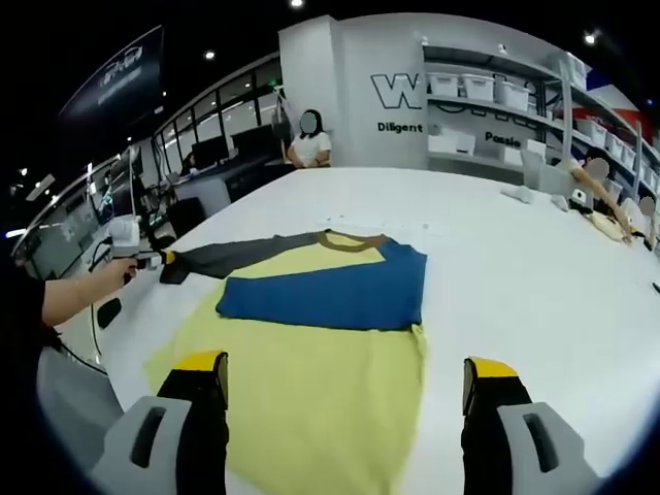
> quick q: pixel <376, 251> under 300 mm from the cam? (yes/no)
no
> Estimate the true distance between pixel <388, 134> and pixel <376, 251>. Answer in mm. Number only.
2417
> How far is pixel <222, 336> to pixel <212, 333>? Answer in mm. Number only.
20
